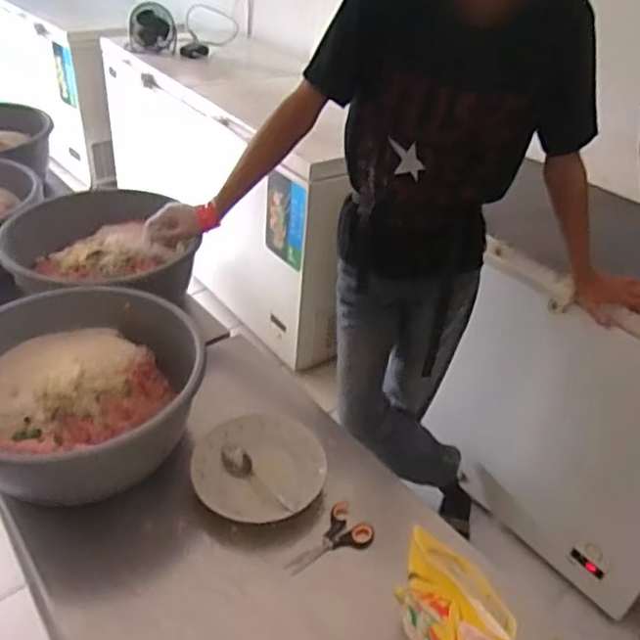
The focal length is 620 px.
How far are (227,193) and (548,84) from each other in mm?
618

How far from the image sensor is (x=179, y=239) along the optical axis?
48.27 inches

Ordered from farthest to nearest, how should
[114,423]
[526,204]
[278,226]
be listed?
1. [278,226]
2. [526,204]
3. [114,423]

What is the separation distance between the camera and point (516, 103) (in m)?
1.09

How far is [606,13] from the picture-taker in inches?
66.89

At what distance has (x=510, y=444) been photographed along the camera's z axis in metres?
1.70

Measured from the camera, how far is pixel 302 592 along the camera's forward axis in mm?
807

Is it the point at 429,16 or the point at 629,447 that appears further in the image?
the point at 629,447

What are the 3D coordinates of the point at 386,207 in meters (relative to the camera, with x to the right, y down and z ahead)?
(0.132, -0.224, 1.230)

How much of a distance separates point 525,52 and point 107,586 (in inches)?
40.84

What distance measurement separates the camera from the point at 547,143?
3.859 ft

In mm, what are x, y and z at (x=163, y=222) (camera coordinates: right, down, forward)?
(-307, -191, 1208)

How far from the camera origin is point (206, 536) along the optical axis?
850 mm

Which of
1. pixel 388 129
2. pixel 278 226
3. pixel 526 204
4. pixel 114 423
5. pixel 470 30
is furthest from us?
pixel 278 226

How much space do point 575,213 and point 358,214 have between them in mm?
441

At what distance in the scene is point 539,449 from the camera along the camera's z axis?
1645 mm

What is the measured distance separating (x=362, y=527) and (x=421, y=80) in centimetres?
75.0

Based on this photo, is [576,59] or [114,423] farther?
[576,59]

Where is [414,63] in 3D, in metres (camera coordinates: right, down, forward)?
(0.163, -0.443, 1.061)

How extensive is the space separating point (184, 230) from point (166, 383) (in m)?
0.34

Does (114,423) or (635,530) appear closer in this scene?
(114,423)

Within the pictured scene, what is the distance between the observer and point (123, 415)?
926 millimetres

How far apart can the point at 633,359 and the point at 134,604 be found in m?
1.12
